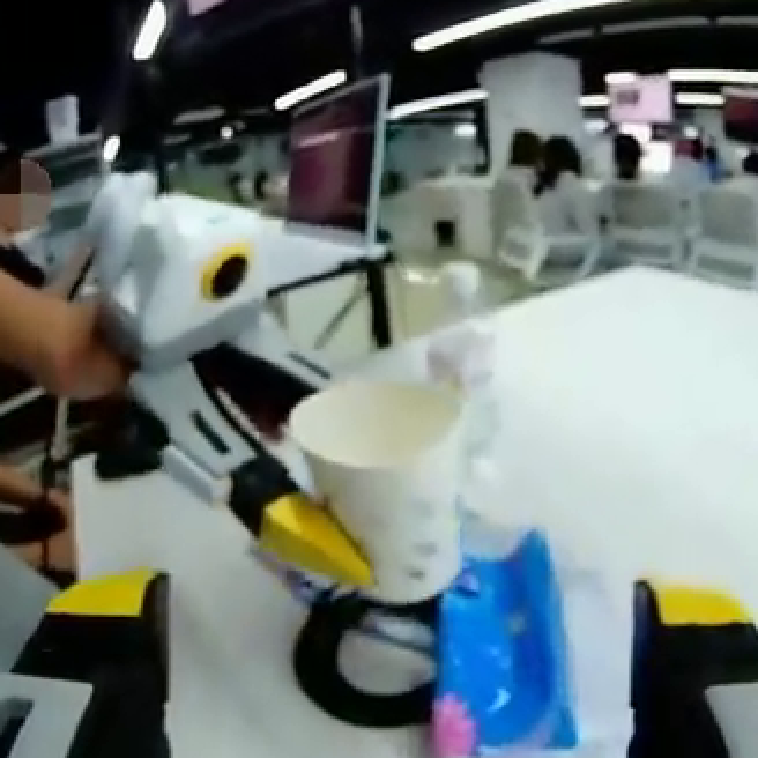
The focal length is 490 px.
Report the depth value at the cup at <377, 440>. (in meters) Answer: 0.195 meters.
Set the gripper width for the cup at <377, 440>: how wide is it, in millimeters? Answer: 51 millimeters.
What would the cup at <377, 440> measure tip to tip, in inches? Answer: 3.7 inches.
